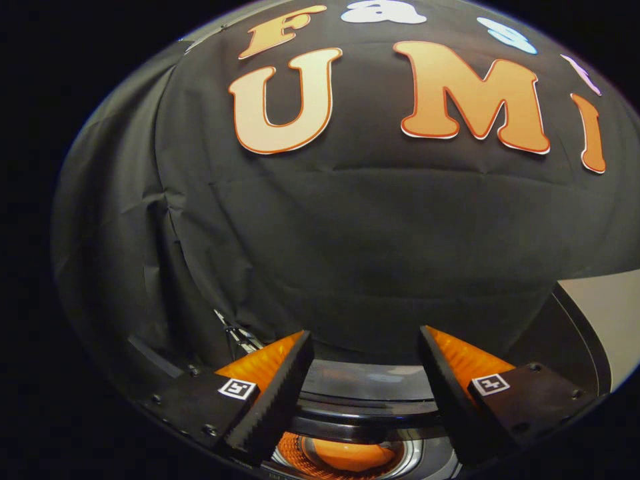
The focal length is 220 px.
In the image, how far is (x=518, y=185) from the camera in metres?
0.324

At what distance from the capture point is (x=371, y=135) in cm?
40.1

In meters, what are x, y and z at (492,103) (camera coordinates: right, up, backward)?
(0.339, 0.353, -0.263)

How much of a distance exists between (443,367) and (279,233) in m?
0.556

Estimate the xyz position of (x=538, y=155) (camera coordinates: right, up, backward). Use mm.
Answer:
(474, 242, -267)

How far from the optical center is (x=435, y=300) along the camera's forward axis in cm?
52.3

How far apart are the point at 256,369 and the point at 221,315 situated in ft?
2.506

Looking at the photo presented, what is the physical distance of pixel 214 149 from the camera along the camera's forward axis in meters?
0.547

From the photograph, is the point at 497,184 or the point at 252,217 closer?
the point at 497,184

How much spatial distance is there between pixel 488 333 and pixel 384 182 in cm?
67.3

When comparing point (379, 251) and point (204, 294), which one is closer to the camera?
point (379, 251)

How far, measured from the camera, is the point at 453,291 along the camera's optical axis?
494 mm

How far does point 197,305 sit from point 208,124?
0.686m

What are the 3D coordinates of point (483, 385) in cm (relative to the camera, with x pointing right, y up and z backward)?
(6.1, -6.8, -5.0)

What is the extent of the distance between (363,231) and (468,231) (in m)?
0.249

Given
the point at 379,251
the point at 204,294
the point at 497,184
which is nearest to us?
the point at 497,184

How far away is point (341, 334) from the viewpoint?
70.2 centimetres

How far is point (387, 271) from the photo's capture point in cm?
53.1

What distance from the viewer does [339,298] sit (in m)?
0.625

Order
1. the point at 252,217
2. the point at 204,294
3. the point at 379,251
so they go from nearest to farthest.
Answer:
the point at 379,251 → the point at 252,217 → the point at 204,294

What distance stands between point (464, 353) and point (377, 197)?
1.363 ft

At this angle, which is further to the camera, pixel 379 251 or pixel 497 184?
pixel 379 251

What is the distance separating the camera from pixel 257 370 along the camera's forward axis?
9.3 cm
